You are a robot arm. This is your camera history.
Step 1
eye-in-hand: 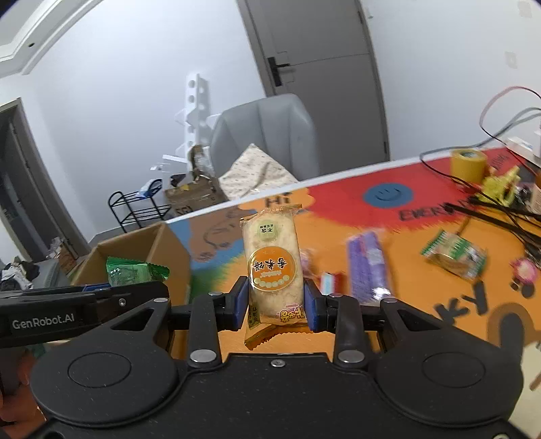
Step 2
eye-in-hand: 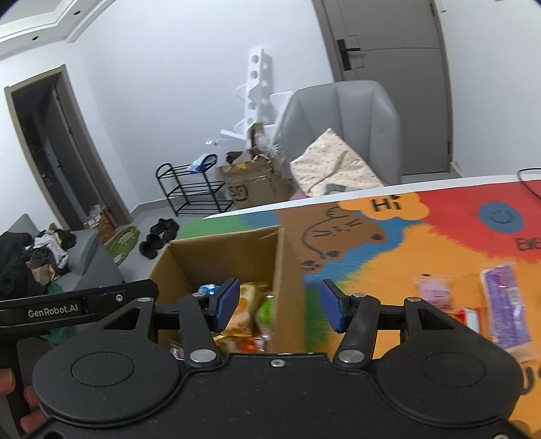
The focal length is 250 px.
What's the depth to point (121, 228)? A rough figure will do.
Approximately 254 cm.

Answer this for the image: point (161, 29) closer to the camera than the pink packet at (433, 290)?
No.

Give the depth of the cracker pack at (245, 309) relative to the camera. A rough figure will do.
Approximately 27 cm.

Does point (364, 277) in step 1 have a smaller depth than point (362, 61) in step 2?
Yes.

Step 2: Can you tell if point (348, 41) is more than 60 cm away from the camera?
Yes.

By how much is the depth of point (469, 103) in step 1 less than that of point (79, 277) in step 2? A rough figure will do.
44 cm.

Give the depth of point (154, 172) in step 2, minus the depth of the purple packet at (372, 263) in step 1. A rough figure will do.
208 cm.

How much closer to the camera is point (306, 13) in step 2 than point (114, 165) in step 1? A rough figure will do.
70 cm.

